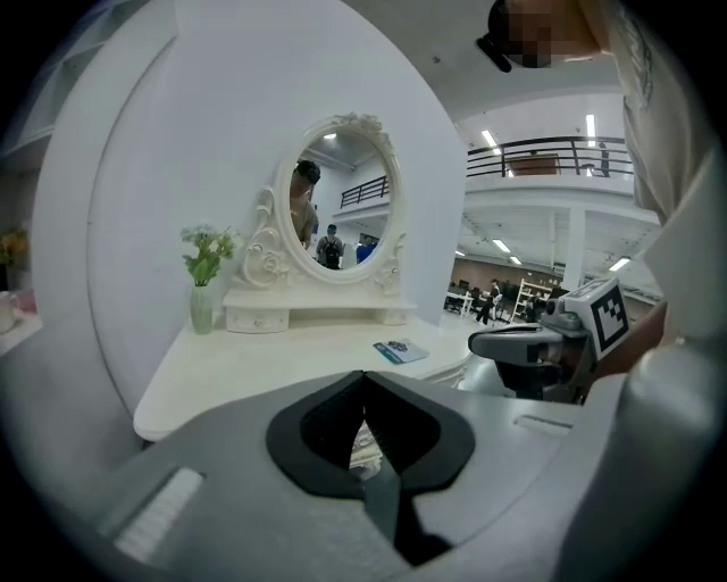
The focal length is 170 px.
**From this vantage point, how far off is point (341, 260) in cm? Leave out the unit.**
70.3

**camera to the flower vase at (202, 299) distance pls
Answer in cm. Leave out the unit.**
34.0

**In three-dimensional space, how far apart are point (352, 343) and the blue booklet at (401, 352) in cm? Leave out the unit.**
15.1

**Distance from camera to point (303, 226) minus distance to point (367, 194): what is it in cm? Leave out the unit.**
-12.7

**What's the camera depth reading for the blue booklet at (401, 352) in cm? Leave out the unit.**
49.7

